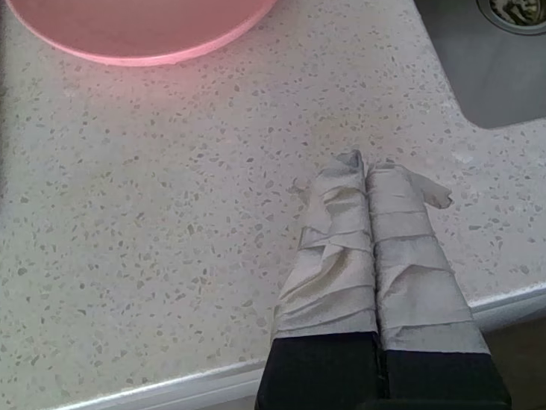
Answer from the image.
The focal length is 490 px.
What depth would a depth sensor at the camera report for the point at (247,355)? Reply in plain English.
Somewhere near 25 centimetres.
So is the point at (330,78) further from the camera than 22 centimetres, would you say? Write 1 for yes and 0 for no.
1
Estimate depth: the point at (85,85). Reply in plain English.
Estimated at 32 centimetres.
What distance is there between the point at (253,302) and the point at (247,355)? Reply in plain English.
About 3 centimetres apart.
